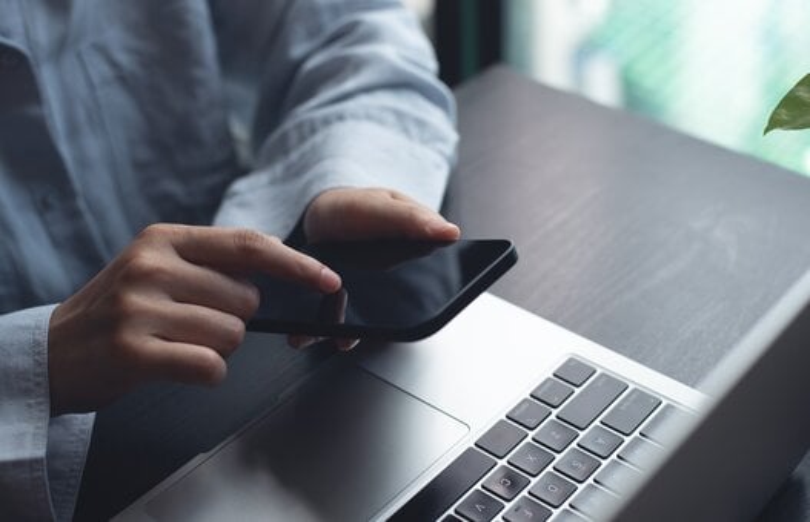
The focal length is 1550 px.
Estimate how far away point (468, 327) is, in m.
0.820
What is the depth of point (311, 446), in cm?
75.7
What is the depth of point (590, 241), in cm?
89.7
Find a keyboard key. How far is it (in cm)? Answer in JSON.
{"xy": [592, 401], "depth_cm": 75.9}
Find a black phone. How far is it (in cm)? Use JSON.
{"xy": [383, 289], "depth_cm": 76.7}
